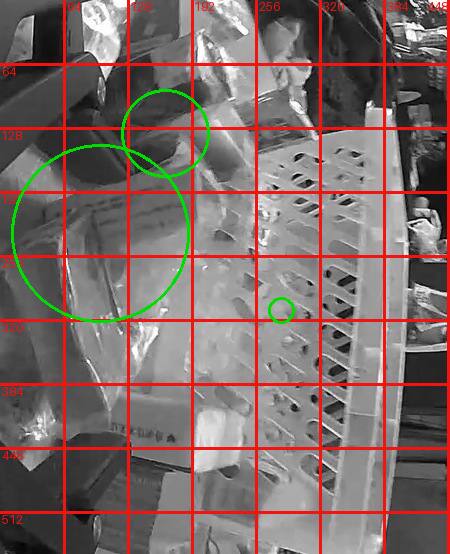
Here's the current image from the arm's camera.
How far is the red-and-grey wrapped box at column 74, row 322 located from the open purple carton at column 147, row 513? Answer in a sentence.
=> The real-world distance between the red-and-grey wrapped box at column 74, row 322 and the open purple carton at column 147, row 513 is approximately 3.9 inches.
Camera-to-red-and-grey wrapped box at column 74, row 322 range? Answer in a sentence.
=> Relative to the camera, the red-and-grey wrapped box at column 74, row 322 sits at a depth of 4.9 inches.
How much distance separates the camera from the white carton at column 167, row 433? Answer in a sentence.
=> The range from the camera to the white carton at column 167, row 433 is 7.1 inches.
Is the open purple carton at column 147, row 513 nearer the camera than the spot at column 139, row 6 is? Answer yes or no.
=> yes
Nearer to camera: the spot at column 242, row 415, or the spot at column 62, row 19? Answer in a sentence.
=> Between the spot at column 242, row 415 and the spot at column 62, row 19, the one that comes first in depth is the spot at column 62, row 19.
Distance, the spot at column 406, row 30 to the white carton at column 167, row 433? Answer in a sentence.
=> The direct distance between the spot at column 406, row 30 and the white carton at column 167, row 433 works out to 130.2 inches.
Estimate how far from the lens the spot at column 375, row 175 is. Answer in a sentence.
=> The camera's distance to the spot at column 375, row 175 comes out to 10.8 inches.
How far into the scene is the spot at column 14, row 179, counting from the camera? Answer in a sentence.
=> The spot at column 14, row 179 is at a depth of 7.5 inches.
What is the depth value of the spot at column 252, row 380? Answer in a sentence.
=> From the viewpoint of this photo, the spot at column 252, row 380 is 10.1 inches away.
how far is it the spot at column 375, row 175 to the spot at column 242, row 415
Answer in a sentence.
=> The Euclidean distance from the spot at column 375, row 175 to the spot at column 242, row 415 measures 6.0 inches.
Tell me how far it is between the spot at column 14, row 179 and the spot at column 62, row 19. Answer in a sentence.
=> As the crow flies, the spot at column 14, row 179 to the spot at column 62, row 19 is 4.8 inches.
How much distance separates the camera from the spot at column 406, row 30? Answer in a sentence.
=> Measured from the camera, the spot at column 406, row 30 is 110.0 inches away.
